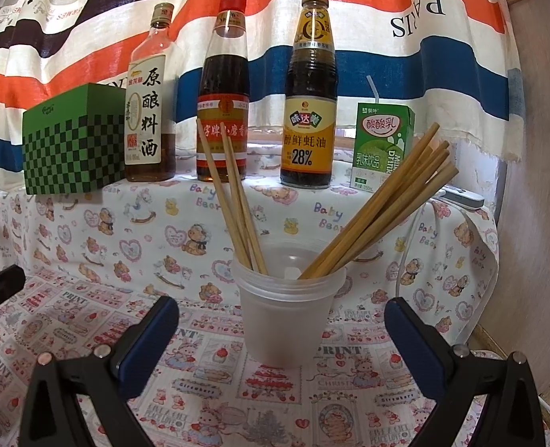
Operator: Can you tell how far pixel (206,407) is from the camera?
Robot: The distance between the lens and pixel (206,407) is 147 mm.
Operator: What's the camera depth reading for pixel (84,161)?
Robot: Looking through the camera, pixel (84,161) is about 213 mm away.
Operator: Guess how far pixel (88,230) is from the lens.
Robot: The estimated depth of pixel (88,230) from the camera is 263 mm.
Operator: How far into the scene is pixel (139,40), counting from the camera?
Robot: The camera sees pixel (139,40) at a depth of 270 mm.
Operator: Let me know the depth of pixel (463,202).
Robot: From the lens, pixel (463,202) is about 236 mm away.
